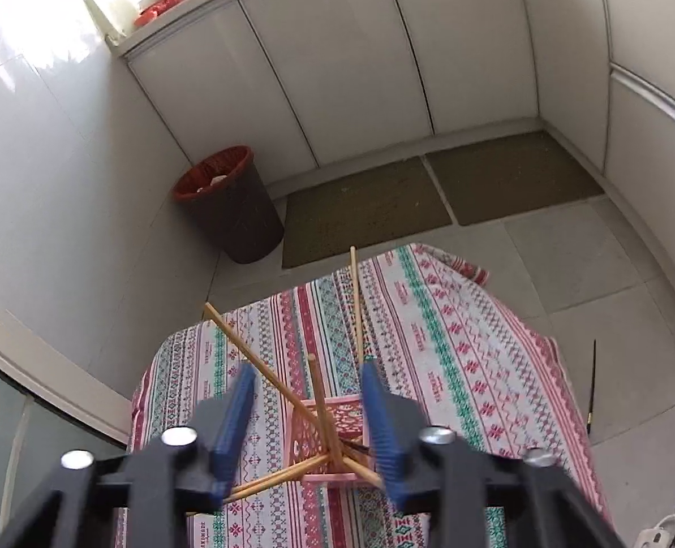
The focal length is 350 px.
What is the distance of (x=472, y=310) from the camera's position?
438 millimetres

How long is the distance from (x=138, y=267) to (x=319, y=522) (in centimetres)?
70.2

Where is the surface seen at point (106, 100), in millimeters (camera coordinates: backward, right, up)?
(-699, -605, 478)

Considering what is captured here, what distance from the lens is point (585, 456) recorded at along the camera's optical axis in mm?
257

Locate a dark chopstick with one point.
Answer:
(592, 389)

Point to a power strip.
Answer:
(664, 537)

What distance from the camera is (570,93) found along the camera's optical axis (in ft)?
2.377

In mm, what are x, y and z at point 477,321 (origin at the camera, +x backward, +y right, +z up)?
(-424, 183, -60)

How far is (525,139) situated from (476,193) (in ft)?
1.192

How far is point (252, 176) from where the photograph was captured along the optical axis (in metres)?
0.920

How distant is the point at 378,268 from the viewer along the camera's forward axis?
505mm

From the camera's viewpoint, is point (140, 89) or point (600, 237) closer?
point (600, 237)

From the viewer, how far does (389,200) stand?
1045 millimetres

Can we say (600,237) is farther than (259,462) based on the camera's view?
Yes

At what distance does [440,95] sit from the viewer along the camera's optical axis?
952mm

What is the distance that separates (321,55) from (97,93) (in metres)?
0.628

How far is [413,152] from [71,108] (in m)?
1.039

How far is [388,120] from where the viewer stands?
1.021 m

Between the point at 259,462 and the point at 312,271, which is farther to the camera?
the point at 312,271
